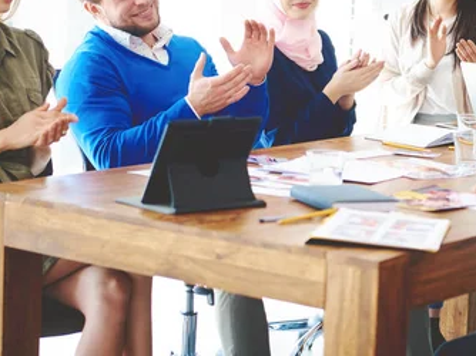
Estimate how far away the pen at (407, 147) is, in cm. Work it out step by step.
Edges: (381, 143), (427, 149)
Physical size parallel to the image plane: about 12.5 cm
Size in pixels = sqrt((427 - 381)^2 + (149 - 143)^2) = 46 px
Focal length: about 1080 px
Distance = focal length * physical size / size in pixels = 1080 * 12.5 / 46 = 293.5 cm
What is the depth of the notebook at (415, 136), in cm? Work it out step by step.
Edges: (368, 135), (453, 141)
Physical size parallel to the image plane: about 23.9 cm
Size in pixels = sqrt((453 - 368)^2 + (141 - 135)^2) = 85 px
Distance = focal length * physical size / size in pixels = 1080 * 23.9 / 85 = 303.7 cm
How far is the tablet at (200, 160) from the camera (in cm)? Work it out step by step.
Edges: (117, 201), (254, 193)
Physical size parallel to the image plane: about 25.3 cm
Size in pixels = sqrt((254 - 117)^2 + (201 - 193)^2) = 137 px
Distance = focal length * physical size / size in pixels = 1080 * 25.3 / 137 = 199.4 cm
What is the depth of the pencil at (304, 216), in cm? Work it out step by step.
Edges: (278, 224), (337, 210)
Physical size parallel to the image plane: about 10.9 cm
Size in pixels = sqrt((337 - 278)^2 + (224 - 210)^2) = 61 px
Distance = focal length * physical size / size in pixels = 1080 * 10.9 / 61 = 193.0 cm
